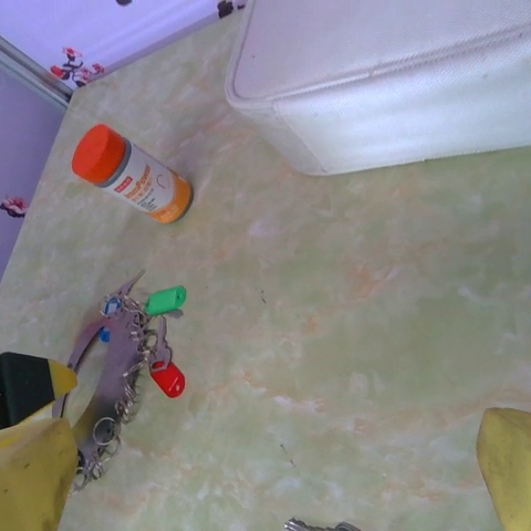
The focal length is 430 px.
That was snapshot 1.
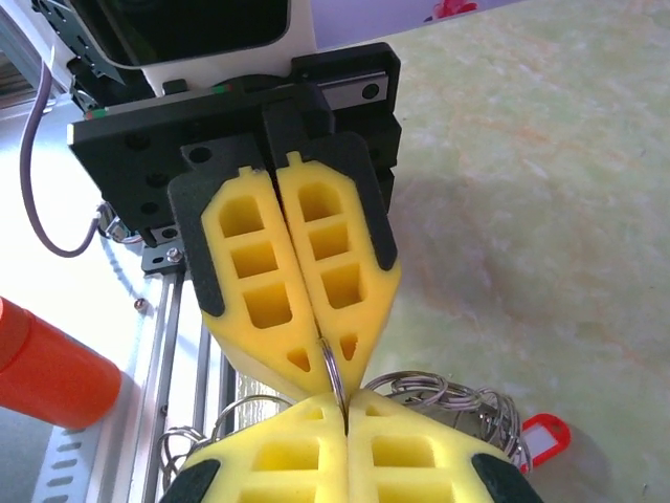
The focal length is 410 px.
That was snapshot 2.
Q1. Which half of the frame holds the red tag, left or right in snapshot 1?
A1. left

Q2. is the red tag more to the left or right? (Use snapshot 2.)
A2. right

